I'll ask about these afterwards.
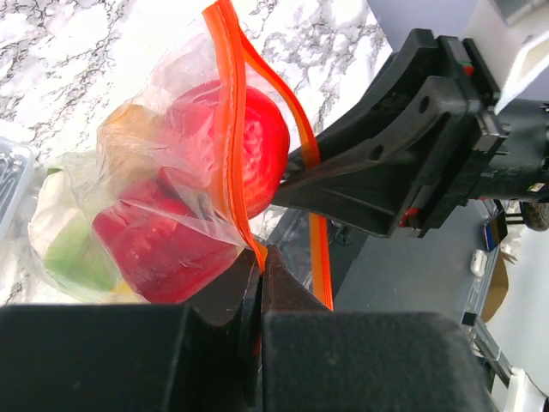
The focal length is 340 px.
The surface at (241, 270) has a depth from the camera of 0.106 metres.
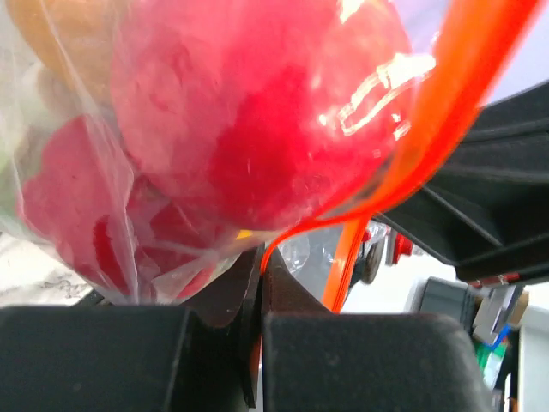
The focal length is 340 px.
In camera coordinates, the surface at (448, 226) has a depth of 0.148 metres.
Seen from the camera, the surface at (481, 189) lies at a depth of 0.124 metres.
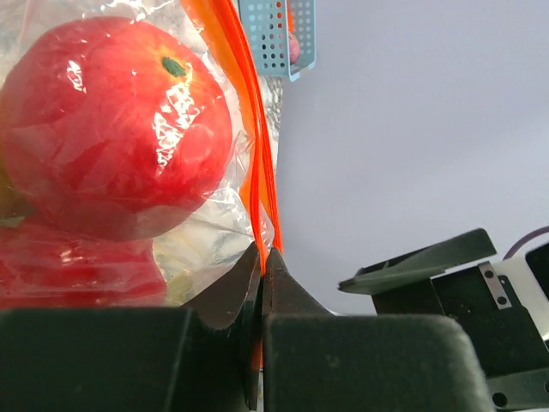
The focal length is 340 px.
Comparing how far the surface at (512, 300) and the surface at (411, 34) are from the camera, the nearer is the surface at (512, 300).
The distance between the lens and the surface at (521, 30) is 0.693 metres.
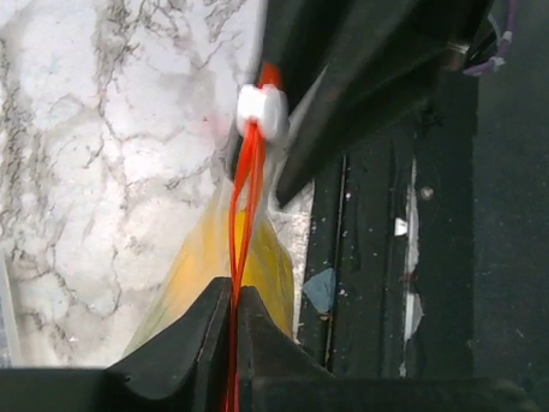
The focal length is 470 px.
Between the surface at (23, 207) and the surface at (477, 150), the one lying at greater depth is the surface at (477, 150).
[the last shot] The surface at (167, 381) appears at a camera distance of 0.071 metres.
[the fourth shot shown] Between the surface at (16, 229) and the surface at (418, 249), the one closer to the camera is the surface at (16, 229).
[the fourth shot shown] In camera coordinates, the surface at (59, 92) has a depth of 0.408 metres.
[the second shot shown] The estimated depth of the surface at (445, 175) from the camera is 0.116 metres.
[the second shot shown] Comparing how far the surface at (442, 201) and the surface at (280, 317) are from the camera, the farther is the surface at (442, 201).
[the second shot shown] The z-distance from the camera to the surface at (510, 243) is 0.132 metres.
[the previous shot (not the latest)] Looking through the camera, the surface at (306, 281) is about 0.855 metres away.
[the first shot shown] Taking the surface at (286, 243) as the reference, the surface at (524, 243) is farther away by 1.967 metres.
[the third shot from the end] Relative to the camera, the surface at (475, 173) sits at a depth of 0.109 metres.
